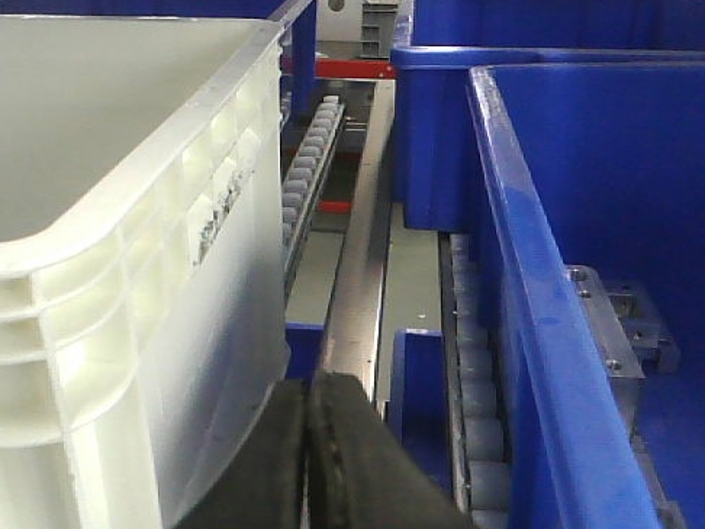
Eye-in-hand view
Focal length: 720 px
Input: Measure how much further back the spot at 324,177 is relative to the spot at 99,61. Use centimetres.
Output: The spot at 324,177 is 47.8 cm farther back.
Input: Which of the spot at 155,316 or the spot at 276,315 is the shorter distance from the camera?
Output: The spot at 155,316.
Input: Given 86 cm, is the spot at 216,448 nearer the camera than that? Write 1 for yes and 0 for no.
Output: 1
Input: Next: the spot at 479,28 or the spot at 266,202, which is closer to the camera?
Output: The spot at 266,202 is nearer the lens.
